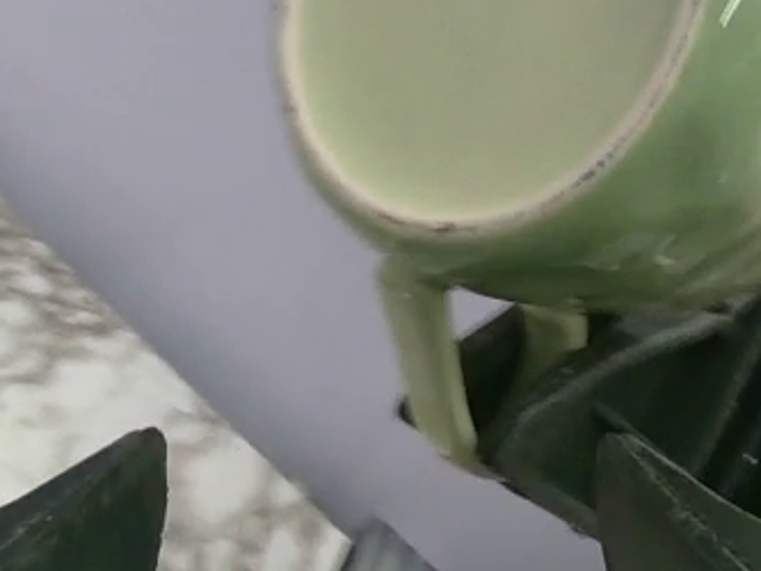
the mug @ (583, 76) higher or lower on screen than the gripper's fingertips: Higher.
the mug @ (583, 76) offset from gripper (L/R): Right: 0.028 m.
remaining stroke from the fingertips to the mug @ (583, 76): 0.019 m.
